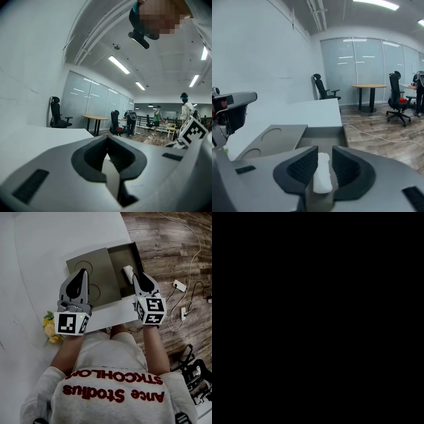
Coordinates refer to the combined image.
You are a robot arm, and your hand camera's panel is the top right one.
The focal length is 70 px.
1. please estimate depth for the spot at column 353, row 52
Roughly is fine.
1.9 meters, roughly.
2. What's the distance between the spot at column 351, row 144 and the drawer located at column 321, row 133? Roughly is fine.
Best guess: 1.0 meters.
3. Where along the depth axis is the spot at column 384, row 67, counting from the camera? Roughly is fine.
The spot at column 384, row 67 sits about 1.8 meters away.
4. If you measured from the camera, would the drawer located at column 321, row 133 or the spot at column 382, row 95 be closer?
The drawer located at column 321, row 133, it seems.
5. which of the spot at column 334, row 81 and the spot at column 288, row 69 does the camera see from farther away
The spot at column 334, row 81 lies farther out.
